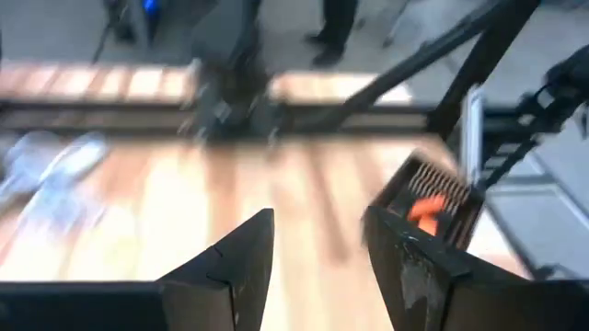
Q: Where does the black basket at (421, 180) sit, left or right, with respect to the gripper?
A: right
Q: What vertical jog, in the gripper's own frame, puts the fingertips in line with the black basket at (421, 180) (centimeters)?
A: down: 10.2 cm
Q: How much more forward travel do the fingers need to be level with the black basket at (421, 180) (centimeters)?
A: around 28.8 cm
